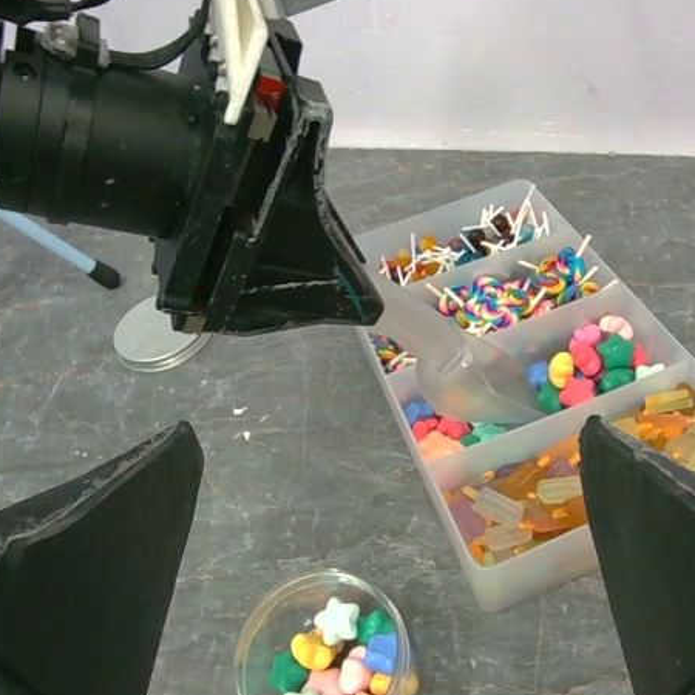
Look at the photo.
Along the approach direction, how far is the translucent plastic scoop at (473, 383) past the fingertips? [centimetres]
15.0
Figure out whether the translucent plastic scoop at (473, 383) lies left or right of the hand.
right
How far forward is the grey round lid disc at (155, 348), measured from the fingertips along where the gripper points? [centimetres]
26.8
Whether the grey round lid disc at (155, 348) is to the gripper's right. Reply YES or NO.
NO
